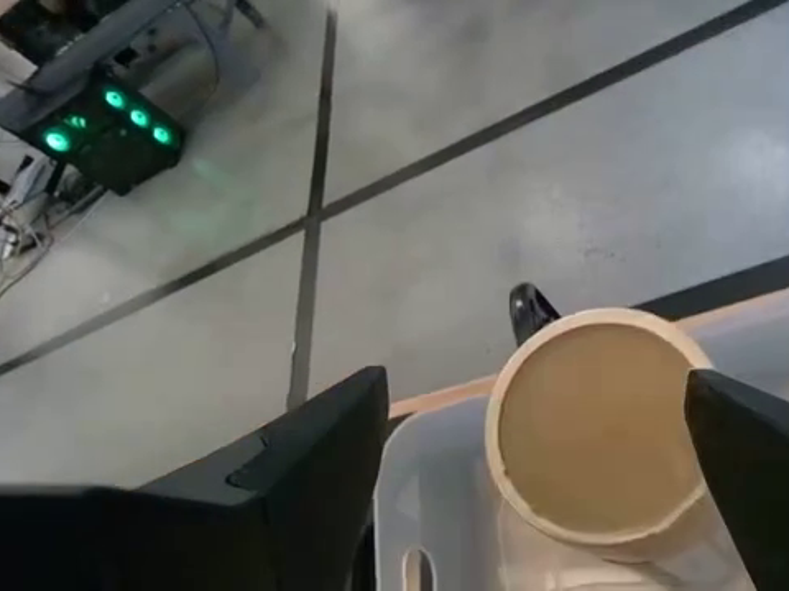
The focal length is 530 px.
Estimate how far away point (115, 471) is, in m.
1.77
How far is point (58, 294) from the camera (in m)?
2.69
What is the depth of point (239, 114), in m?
2.69
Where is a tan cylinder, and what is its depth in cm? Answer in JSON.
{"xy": [594, 422], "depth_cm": 12.8}
